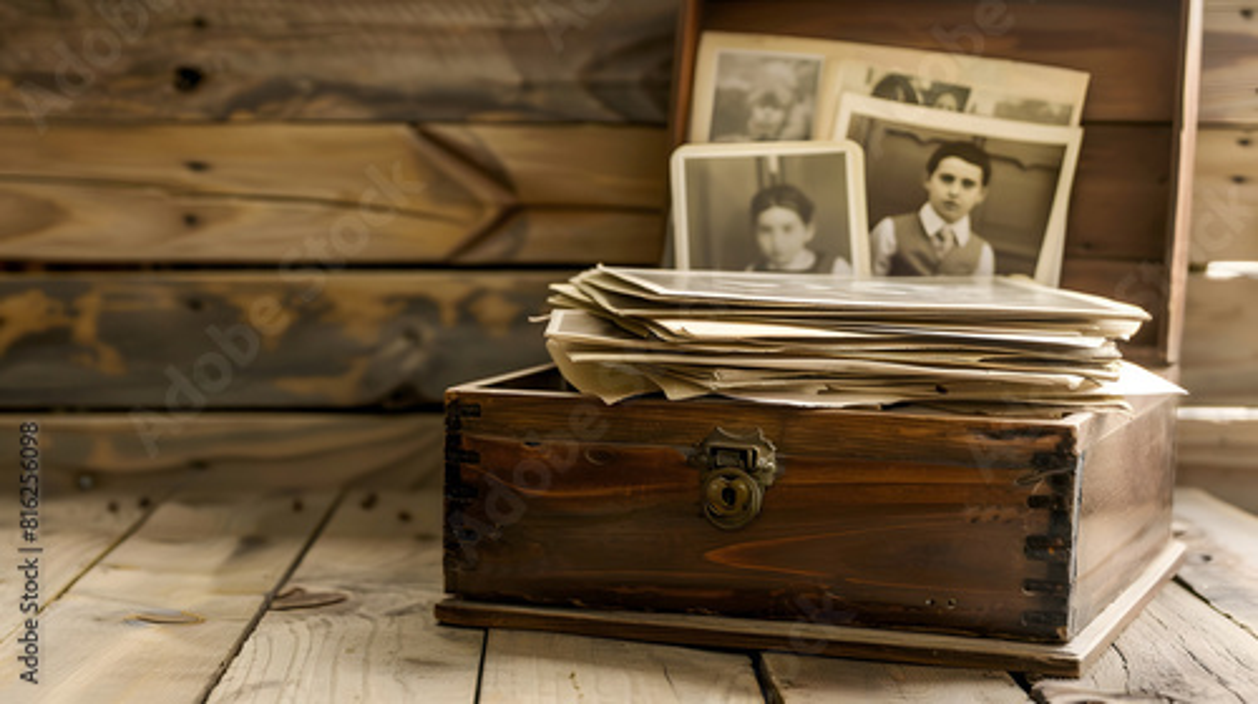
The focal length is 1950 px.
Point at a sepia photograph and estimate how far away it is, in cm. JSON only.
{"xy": [962, 189], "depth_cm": 81.9}
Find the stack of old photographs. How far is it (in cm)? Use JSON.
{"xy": [844, 343], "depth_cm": 64.9}
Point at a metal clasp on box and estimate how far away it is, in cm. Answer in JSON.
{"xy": [733, 476], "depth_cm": 65.6}
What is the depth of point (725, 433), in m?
0.660
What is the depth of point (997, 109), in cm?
81.6
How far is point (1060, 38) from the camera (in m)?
0.819
